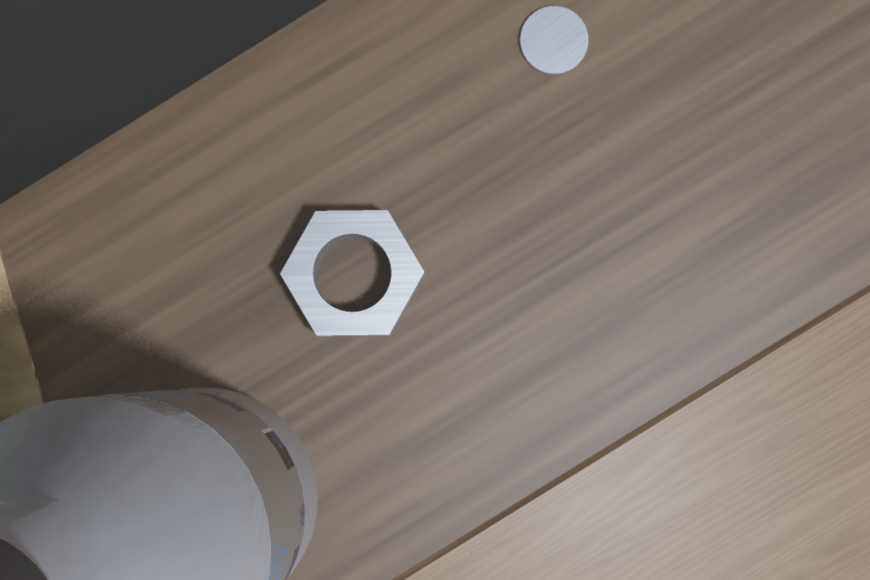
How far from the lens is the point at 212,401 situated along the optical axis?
34.2 centimetres

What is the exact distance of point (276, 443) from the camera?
1.175 feet

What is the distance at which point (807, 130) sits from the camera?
412 mm

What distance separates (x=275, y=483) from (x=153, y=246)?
0.112 m

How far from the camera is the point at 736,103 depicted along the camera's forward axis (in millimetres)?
413

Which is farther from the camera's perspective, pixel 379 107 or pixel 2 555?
pixel 379 107

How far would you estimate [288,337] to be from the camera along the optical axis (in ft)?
1.345

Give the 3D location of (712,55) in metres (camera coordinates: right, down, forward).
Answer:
(0.075, -0.063, 0.414)

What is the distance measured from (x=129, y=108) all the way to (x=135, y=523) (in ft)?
0.602

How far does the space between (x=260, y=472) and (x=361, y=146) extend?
0.427 ft

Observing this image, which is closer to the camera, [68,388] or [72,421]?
[72,421]

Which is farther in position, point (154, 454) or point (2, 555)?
point (154, 454)

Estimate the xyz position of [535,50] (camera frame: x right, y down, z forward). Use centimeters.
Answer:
(2.7, -6.4, 41.2)

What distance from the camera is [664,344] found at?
0.410 metres

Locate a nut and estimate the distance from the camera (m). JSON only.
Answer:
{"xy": [333, 234], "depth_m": 0.394}

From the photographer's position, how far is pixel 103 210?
1.351 ft

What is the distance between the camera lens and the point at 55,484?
23.6 cm

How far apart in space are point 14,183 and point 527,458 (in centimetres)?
15.3
